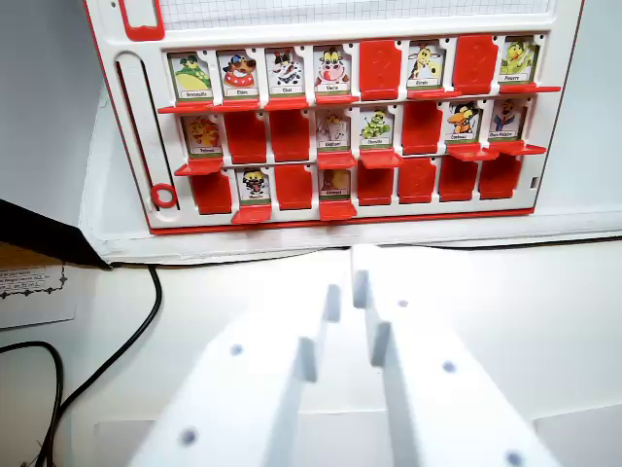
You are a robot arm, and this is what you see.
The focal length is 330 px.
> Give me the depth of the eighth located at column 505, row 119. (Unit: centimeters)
25
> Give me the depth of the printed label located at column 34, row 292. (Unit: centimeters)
28
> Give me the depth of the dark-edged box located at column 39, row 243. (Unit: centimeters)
24
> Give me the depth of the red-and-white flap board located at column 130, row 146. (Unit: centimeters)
25
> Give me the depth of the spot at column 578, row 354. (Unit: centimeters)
25
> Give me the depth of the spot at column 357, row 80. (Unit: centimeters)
23
